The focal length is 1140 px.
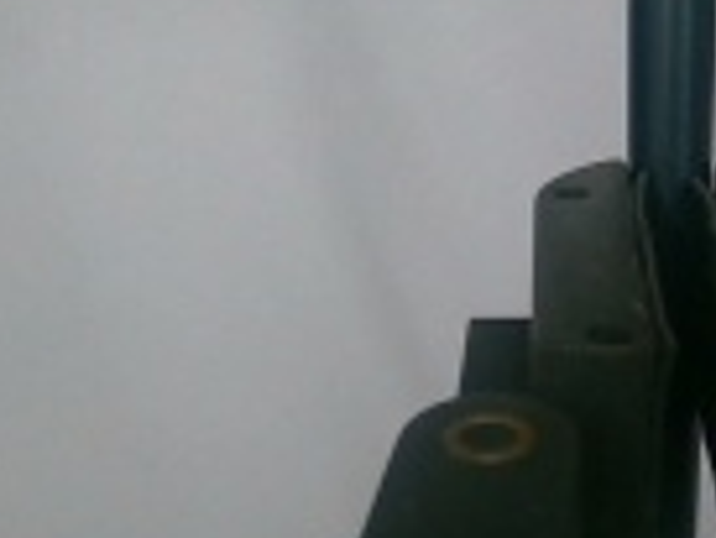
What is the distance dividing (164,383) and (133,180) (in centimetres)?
3.7

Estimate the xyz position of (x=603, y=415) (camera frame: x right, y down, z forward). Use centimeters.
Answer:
(1.7, 1.0, 7.5)

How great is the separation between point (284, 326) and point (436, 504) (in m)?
0.13

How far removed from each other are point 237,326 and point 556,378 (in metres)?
0.12

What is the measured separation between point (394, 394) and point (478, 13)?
2.75 inches

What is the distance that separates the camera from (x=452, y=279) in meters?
0.19

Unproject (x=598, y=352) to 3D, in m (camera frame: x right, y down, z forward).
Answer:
(0.016, 0.006, 0.076)

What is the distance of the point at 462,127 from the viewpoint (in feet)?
0.64

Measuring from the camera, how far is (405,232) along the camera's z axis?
19.2cm

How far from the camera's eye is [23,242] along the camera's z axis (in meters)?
0.21

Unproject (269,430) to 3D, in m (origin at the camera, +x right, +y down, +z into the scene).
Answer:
(-0.013, 0.026, 0.187)

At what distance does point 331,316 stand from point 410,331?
0.01m

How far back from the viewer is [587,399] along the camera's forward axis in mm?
76

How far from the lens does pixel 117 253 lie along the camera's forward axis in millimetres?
203

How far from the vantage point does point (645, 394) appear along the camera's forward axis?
75 mm

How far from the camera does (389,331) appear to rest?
187mm

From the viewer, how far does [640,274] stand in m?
0.08
